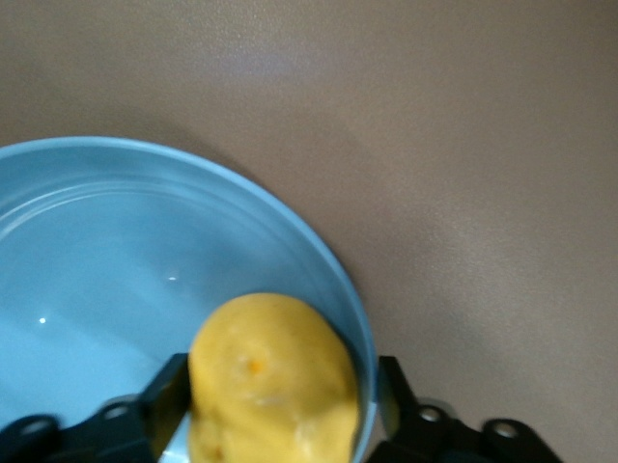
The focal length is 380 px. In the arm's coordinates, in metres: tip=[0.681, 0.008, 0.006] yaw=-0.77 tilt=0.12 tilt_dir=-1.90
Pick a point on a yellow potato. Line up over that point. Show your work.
Yellow potato: at (275, 391)
Where the gripper would land: (286, 368)
Gap right in the picture ≈ -0.003 m
Gap up in the picture ≈ 0.020 m (as if seen from straight overhead; perspective puts the point's pixel below the landing spot)
Picture right, in the arm's axes = (cos(yaw), sin(yaw)) = (cos(-0.77), sin(-0.77)) = (0.718, -0.696)
Picture up, in the arm's axes = (-sin(yaw), cos(yaw)) = (0.696, 0.718)
Move = gap right × picture right + gap up × picture up = -0.003 × (0.718, -0.696) + 0.020 × (0.696, 0.718) = (0.012, 0.016) m
Target = tip + move = (0.681, 0.008) + (0.012, 0.016) = (0.693, 0.024) m
Distance to move = √(0.012² + 0.016²) = 0.02000 m
Lined up before the move (within 0.02 m)? 0.02000 ≥ 0.02, so no
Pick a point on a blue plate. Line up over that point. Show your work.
Blue plate: at (129, 236)
Where the gripper would land: (286, 368)
Gap right in the picture ≈ -0.063 m
Gap up in the picture ≈ 0.060 m
Picture right, in the arm's axes = (cos(yaw), sin(yaw)) = (cos(-0.77), sin(-0.77)) = (0.718, -0.696)
Picture up, in the arm's axes = (-sin(yaw), cos(yaw)) = (0.696, 0.718)
Move = gap right × picture right + gap up × picture up = -0.063 × (0.718, -0.696) + 0.060 × (0.696, 0.718) = (-0.003, 0.087) m
Target = tip + move = (0.681, 0.008) + (-0.003, 0.087) = (0.678, 0.095) m
Distance to move = √((-0.003)² + 0.087²) = 0.087 m
Lined up before the move (within 0.02 m)? 0.087 ≥ 0.02, so no
